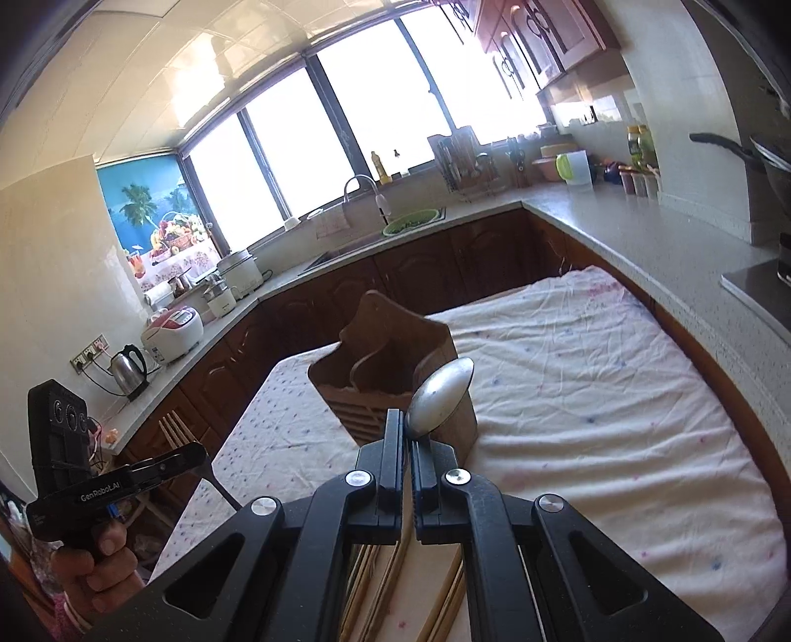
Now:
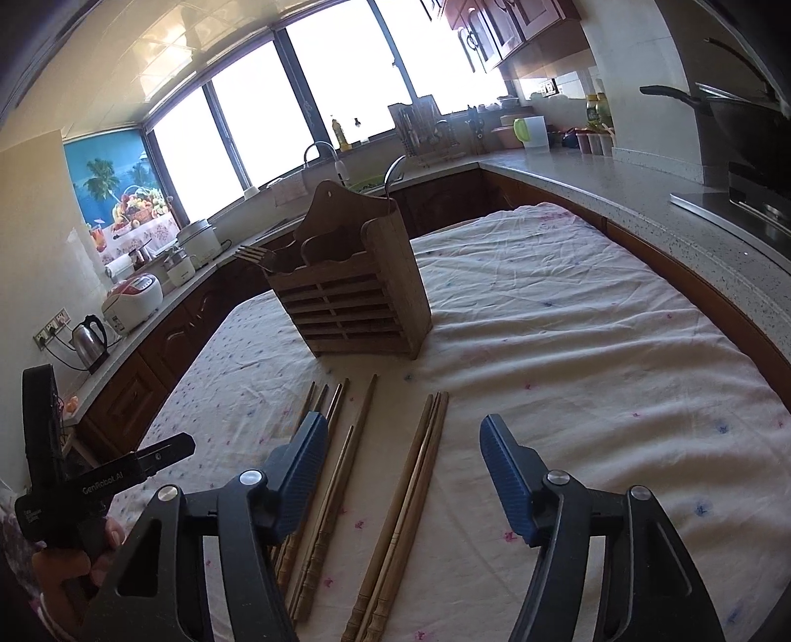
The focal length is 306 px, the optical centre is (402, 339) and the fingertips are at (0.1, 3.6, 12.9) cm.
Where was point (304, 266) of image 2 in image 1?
[353, 390]
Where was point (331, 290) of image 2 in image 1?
[382, 414]
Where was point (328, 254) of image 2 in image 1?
[377, 378]
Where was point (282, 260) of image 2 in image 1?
[328, 367]
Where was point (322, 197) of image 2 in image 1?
[369, 308]
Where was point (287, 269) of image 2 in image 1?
[336, 384]
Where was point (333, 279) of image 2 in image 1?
[384, 407]
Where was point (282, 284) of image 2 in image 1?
[331, 396]
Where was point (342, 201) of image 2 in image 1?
[391, 317]
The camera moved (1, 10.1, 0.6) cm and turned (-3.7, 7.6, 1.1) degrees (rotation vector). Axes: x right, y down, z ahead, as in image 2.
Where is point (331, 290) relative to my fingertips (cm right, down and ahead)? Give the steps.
Match in image 1: (382, 414)
Lens distortion: small
Corrected for the turn = (382, 414) rotated by (3.7, -7.6, -1.1) degrees = (342, 395)
Disparity in y = 395 - 290 = 105 px
Pixels from centre = 395 - 339 = 56 px
Depth = (focal length · move down - pixels from centre · move ahead) / disparity = (306 · 10.1 - 56 · 0.6) / 105 = (3090.6 - 33.6) / 105 = 3057 / 105 = 29.1 cm
Right of the camera ≈ -6.9 cm
Down from the camera ≈ -4.8 cm
From the fingertips = (right, down, depth) - fingertips = (-6.9, -4.8, 29.1) - (0.1, 3.6, 12.9) = (-7.0, -8.4, 16.2) cm
If I closed now, would that point be between the fingertips? no
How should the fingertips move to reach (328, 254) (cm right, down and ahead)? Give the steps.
Match in image 1: (377, 378)
Lens distortion: small
Corrected for the turn = (377, 378) rotated by (3.7, -7.6, -1.1) degrees = (336, 359)
Disparity in y = 359 - 254 = 105 px
Pixels from centre = 359 - 339 = 20 px
Depth = (focal length · move down - pixels from centre · move ahead) / disparity = (306 · 10.1 - 20 · 0.6) / 105 = (3090.6 - 12) / 105 = 3078.6 / 105 = 29.3 cm
Right of the camera ≈ -7.4 cm
Down from the camera ≈ -8.6 cm
From the fingertips = (right, down, depth) - fingertips = (-7.4, -8.6, 29.3) - (0.1, 3.6, 12.9) = (-7.5, -12.2, 16.4) cm
If I closed now, would that point be between the fingertips? no
